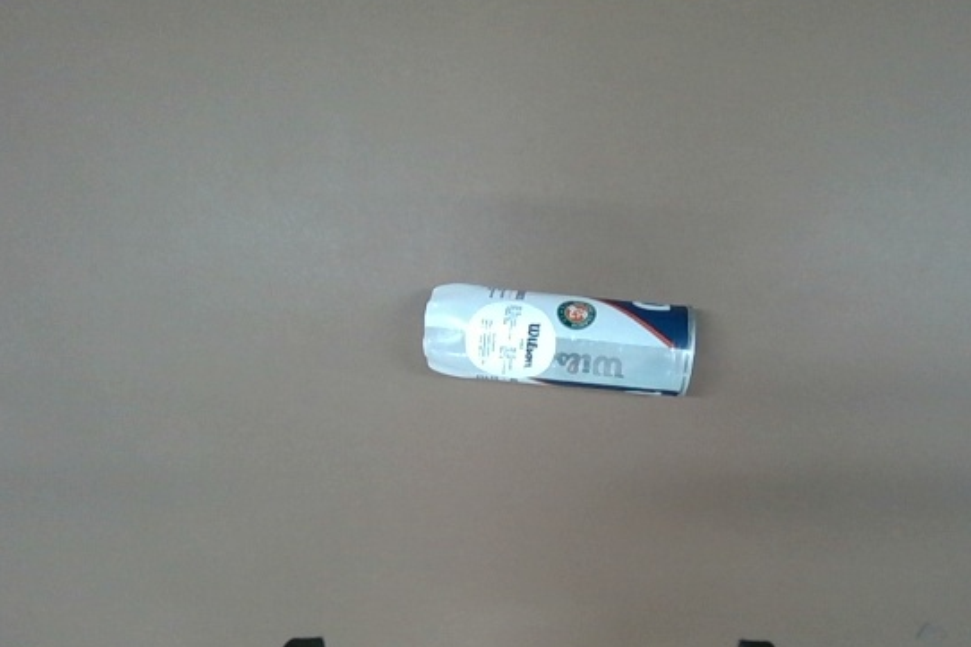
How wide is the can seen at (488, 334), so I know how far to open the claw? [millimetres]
It's about 70 millimetres across.
